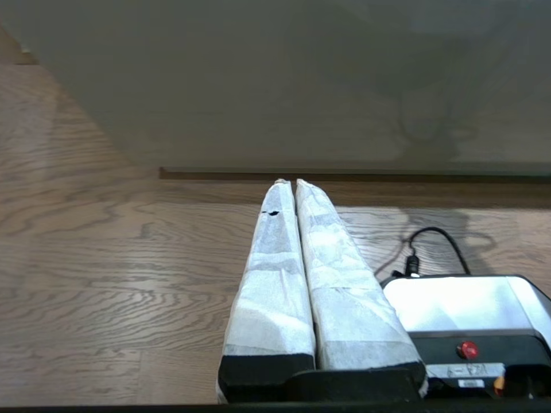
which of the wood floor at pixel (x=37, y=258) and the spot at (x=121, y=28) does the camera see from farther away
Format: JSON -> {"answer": "wood floor at pixel (x=37, y=258)"}
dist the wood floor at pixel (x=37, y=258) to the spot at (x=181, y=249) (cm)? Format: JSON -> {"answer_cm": 35.5}
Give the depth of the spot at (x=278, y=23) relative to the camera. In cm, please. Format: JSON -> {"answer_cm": 46.9}
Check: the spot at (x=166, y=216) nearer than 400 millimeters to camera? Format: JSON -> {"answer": false}
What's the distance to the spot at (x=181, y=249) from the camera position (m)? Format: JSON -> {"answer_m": 0.909}
